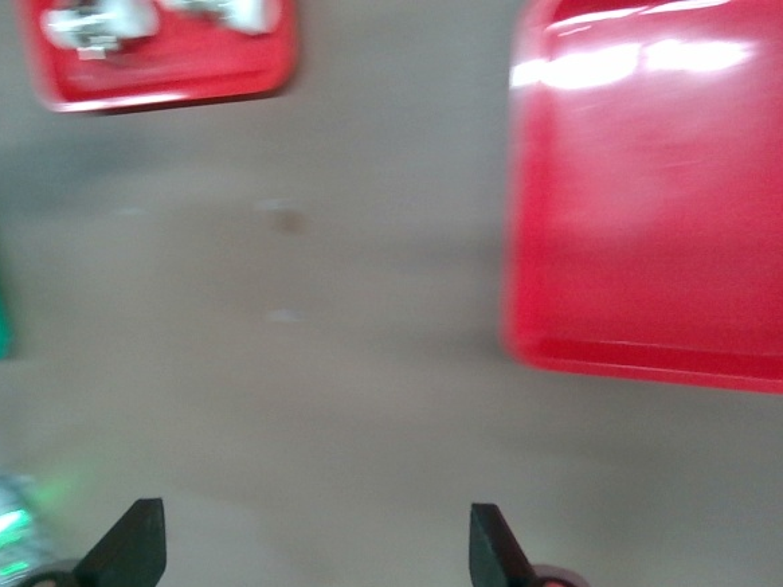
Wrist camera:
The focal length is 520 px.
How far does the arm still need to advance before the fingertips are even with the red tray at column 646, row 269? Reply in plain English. Projected onto the approach axis, the distance from the fingertips to the red tray at column 646, row 269 comes to 12.1 inches.
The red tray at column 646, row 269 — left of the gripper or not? No.
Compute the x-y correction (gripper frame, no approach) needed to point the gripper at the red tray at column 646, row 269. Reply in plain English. The alignment correction needed for the red tray at column 646, row 269 in the tool frame is 10.8 inches to the right and 2.9 inches up.
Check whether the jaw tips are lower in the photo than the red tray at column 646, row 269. Yes.
